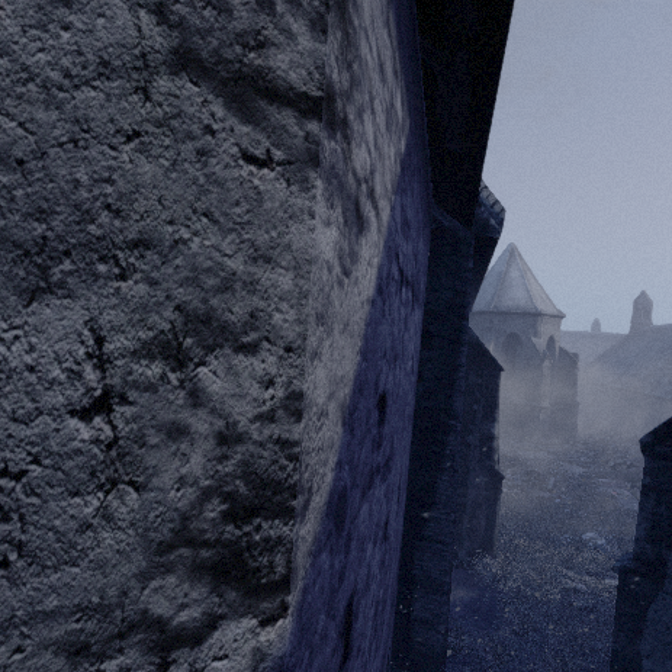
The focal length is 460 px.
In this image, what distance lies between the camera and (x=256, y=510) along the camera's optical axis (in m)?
1.10

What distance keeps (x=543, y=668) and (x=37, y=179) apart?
8.71m

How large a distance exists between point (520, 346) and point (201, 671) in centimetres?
2779

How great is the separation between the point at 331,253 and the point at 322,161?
0.83 feet

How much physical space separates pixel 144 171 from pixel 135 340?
0.33 m

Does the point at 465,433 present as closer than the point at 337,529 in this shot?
No

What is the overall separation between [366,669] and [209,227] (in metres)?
2.83

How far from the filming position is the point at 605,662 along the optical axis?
6.82m

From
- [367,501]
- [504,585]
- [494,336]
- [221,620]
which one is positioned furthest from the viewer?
[494,336]

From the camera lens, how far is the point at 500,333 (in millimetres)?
26498

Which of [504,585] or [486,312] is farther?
[486,312]

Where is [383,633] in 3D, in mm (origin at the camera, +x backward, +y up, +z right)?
(-3754, -2448, 405)

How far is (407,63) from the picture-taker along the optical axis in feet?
9.06

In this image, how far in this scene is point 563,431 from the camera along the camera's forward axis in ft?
88.5

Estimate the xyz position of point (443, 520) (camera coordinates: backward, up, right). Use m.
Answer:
(-6.85, -2.79, 1.64)

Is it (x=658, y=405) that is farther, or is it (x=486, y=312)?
(x=658, y=405)

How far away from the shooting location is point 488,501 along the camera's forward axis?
10.6 metres

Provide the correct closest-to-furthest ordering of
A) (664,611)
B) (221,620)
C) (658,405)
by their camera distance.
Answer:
(221,620)
(664,611)
(658,405)

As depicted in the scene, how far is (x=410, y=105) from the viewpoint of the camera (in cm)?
305

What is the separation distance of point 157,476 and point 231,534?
23 cm

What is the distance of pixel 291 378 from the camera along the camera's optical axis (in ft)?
3.75

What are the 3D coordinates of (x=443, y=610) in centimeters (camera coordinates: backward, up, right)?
(-681, -414, 164)

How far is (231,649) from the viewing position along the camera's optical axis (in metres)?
1.08
